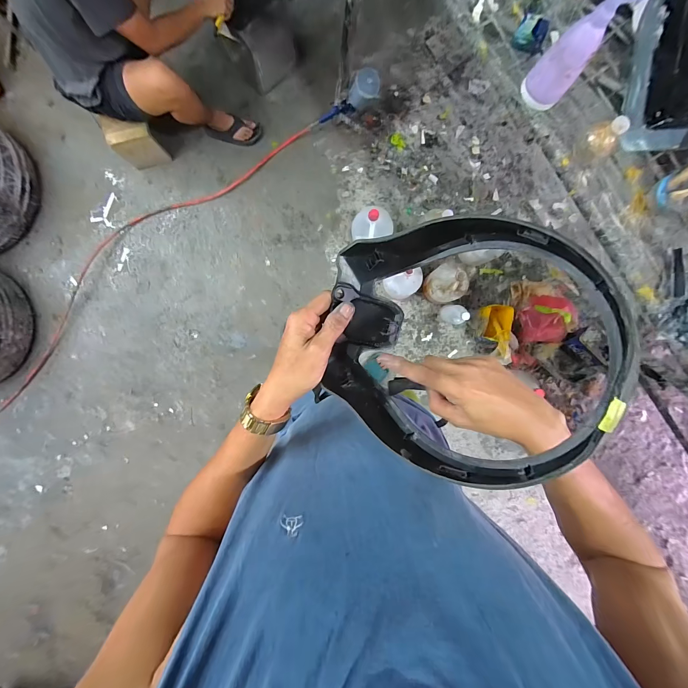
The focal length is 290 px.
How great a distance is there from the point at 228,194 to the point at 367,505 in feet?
5.001

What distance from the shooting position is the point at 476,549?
0.235 m

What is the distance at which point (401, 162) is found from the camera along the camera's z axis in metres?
1.340

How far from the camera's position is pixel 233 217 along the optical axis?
4.561 feet

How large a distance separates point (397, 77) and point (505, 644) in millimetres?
1793

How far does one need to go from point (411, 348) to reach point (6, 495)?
1.979 metres

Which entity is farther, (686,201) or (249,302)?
(249,302)

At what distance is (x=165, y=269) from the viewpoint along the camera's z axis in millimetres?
1367

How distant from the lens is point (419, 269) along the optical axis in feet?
3.767

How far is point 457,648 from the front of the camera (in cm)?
17.4

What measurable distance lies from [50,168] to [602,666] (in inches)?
83.68

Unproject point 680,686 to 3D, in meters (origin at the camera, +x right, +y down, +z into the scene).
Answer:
(0.228, 0.233, 0.199)

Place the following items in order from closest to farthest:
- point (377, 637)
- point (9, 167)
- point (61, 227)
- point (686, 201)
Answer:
1. point (377, 637)
2. point (686, 201)
3. point (9, 167)
4. point (61, 227)

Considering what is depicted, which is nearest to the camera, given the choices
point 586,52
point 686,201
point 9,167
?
point 586,52

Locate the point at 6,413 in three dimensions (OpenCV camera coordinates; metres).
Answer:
(-1.556, 0.322, 1.352)

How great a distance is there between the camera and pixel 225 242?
138.6 centimetres

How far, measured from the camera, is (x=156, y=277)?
1.363 meters

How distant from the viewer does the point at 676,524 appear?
1.281 metres

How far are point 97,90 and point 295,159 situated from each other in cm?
71.4

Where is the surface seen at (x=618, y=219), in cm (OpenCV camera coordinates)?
(60.0, -27.2, 64.1)

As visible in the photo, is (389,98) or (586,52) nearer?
(586,52)

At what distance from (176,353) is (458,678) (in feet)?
4.936

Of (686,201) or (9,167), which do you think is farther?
(9,167)
